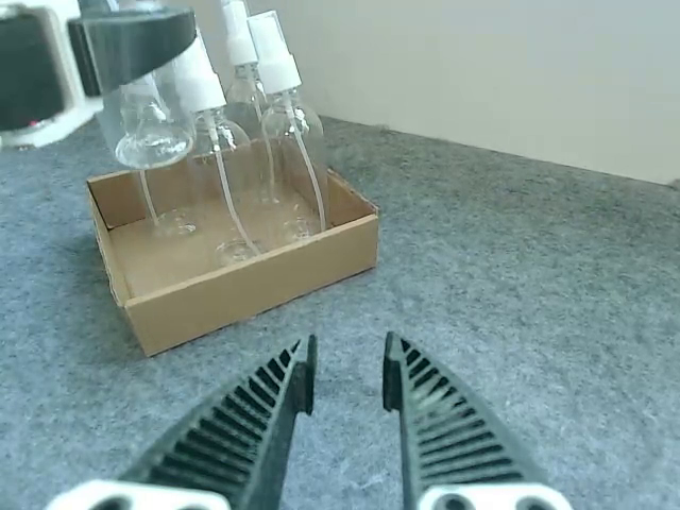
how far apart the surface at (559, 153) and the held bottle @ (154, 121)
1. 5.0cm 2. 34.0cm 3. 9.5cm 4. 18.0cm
2
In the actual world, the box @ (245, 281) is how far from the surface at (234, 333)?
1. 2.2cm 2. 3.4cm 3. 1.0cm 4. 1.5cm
2
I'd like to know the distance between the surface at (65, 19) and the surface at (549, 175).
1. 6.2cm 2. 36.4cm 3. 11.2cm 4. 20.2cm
2
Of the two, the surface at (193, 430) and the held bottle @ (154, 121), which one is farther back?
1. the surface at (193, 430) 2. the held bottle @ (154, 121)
2
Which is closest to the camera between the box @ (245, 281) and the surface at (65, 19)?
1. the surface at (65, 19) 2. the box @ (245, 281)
1
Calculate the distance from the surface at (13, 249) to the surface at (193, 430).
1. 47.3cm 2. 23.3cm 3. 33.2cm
3
